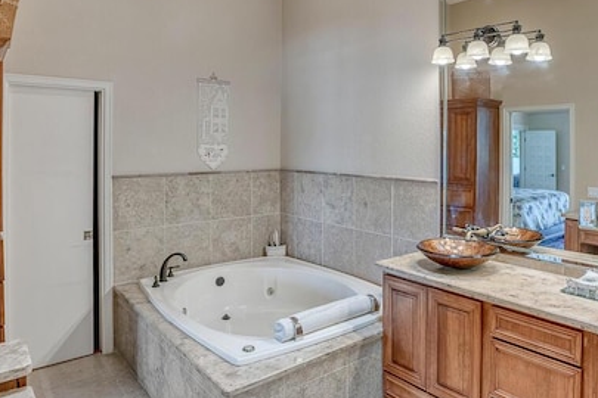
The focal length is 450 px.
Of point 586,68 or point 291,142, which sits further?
point 291,142

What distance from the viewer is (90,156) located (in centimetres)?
366

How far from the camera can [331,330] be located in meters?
2.64

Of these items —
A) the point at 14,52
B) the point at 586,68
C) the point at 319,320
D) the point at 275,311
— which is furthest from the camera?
the point at 275,311

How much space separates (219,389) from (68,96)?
2482mm

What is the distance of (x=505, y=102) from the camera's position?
2.54 metres

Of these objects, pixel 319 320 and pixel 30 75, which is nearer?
pixel 319 320

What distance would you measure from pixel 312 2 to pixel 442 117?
1.86m

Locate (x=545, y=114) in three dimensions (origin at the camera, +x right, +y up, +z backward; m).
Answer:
(1.39, 0.48, -2.36)

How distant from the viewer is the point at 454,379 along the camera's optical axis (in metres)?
2.22

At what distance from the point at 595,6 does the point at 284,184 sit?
304cm

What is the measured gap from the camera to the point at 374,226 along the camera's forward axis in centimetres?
346

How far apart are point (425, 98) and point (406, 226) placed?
921 mm

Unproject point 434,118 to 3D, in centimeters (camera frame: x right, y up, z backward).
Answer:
(93, 55, -294)

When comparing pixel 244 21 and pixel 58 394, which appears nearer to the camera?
pixel 58 394

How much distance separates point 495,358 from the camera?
2.02 m

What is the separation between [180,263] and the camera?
4.03m

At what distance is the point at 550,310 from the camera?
1.79 meters

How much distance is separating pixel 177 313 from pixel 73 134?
159 cm

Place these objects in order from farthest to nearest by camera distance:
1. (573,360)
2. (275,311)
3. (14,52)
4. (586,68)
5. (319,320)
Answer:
1. (275,311)
2. (14,52)
3. (319,320)
4. (586,68)
5. (573,360)

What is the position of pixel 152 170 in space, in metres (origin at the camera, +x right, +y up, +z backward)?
(-1.18, 0.25, -3.86)

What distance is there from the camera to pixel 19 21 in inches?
127

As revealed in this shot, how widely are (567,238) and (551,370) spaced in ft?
2.61
